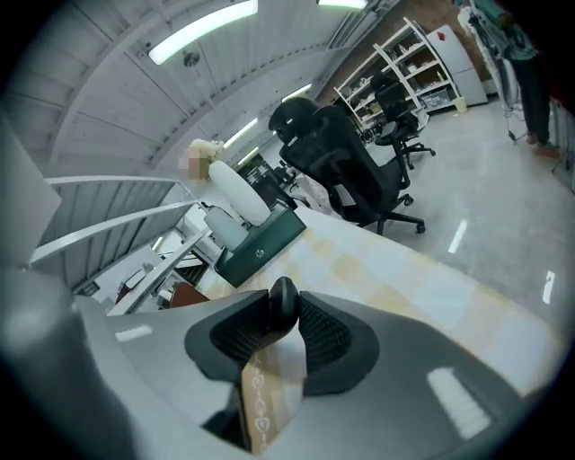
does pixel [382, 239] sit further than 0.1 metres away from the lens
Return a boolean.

true

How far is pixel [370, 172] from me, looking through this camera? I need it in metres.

0.598

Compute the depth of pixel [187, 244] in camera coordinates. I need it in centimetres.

101.8

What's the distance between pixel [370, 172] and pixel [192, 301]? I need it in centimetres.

85.2

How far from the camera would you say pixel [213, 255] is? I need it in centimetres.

204.1

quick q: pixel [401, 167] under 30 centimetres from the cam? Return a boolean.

false

